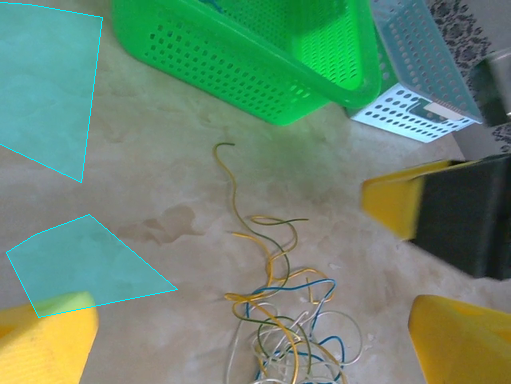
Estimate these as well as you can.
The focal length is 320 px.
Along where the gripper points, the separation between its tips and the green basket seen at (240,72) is 20.7cm.
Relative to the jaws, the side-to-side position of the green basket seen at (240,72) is 1.0cm to the left.
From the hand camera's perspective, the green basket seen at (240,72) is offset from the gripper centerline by 4.9cm up.
